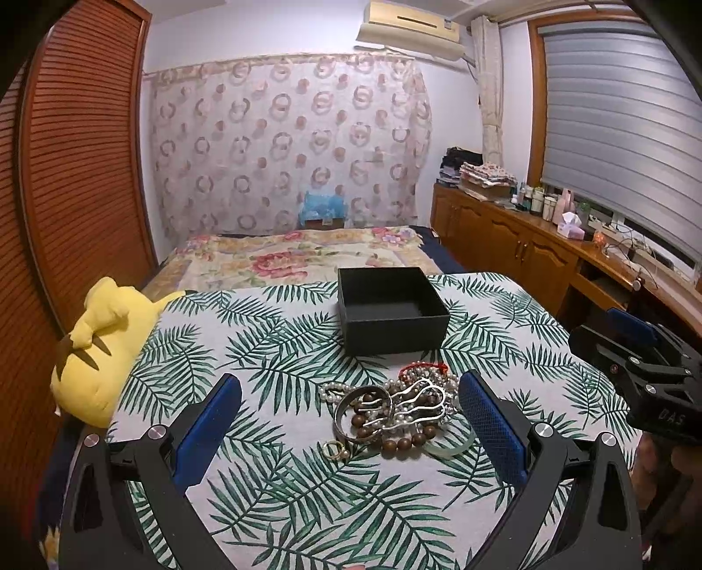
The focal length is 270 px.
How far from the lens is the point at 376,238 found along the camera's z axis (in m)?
1.50

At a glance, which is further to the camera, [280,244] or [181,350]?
[280,244]

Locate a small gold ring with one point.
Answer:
[334, 448]

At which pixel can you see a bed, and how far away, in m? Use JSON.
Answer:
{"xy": [299, 254], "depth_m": 1.290}

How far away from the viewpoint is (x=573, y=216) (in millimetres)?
1030

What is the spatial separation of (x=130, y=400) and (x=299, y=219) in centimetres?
201.7

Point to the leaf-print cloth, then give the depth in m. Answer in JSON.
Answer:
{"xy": [272, 351], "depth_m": 0.333}

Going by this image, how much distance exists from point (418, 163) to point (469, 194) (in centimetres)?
56.2

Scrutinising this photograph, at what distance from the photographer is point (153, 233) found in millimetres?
1874

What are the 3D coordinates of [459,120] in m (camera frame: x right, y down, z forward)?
(0.966, -1.578, 1.871)

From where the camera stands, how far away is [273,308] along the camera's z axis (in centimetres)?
40.9

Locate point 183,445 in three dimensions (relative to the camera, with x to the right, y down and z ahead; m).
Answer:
(-0.050, 0.044, 0.060)

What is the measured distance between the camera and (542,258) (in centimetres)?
118.0

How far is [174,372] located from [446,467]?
33.2cm

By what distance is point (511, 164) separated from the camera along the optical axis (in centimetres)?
168.6

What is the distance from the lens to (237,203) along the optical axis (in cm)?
195.3

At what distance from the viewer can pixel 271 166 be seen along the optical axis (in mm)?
1868

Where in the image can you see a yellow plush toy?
[101, 351]

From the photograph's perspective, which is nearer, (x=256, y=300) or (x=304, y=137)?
(x=256, y=300)

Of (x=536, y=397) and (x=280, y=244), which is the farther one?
(x=280, y=244)

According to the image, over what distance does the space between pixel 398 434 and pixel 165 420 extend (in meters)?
0.25
